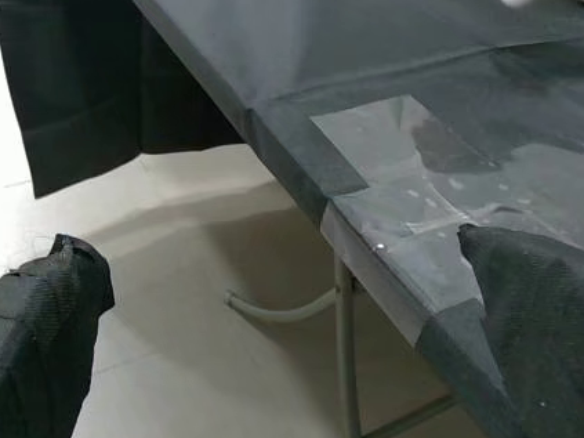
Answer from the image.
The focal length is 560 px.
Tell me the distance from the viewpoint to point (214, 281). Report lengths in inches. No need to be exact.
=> 42 inches
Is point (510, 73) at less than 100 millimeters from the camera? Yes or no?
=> No
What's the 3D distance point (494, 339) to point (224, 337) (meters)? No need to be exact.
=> 0.91 meters
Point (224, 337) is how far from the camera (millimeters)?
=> 975 millimeters
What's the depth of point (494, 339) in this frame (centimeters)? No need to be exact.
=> 10 centimeters
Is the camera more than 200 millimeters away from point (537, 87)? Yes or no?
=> Yes
